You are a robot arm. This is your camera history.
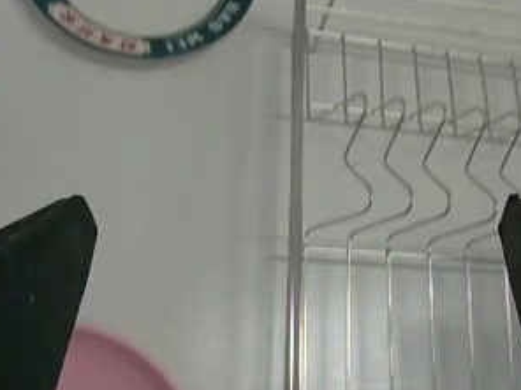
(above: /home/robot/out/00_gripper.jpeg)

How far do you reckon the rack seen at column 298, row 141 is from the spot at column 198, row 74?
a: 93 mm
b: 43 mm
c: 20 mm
a
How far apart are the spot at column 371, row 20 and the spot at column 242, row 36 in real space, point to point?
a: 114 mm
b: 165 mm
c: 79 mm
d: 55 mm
a
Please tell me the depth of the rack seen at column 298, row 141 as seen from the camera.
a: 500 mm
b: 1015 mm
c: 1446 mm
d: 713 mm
a
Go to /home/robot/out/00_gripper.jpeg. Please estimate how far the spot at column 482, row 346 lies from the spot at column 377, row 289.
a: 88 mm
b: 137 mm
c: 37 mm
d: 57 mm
a
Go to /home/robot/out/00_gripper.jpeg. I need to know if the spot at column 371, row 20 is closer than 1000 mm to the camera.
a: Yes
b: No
a
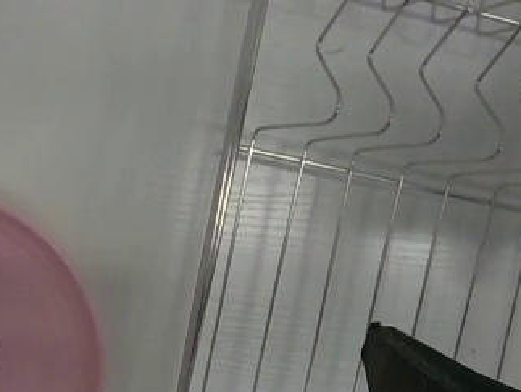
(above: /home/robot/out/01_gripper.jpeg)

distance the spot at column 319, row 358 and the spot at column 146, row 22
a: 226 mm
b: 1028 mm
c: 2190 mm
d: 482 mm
a
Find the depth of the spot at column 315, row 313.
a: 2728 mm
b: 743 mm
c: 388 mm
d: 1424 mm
c
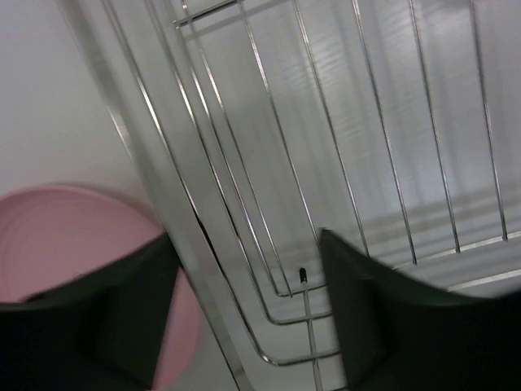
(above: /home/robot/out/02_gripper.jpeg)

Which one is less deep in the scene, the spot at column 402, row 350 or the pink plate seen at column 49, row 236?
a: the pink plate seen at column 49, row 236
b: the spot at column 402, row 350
b
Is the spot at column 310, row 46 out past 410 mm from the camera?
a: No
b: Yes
a
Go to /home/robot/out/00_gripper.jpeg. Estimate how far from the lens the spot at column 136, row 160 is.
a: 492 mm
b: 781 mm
a
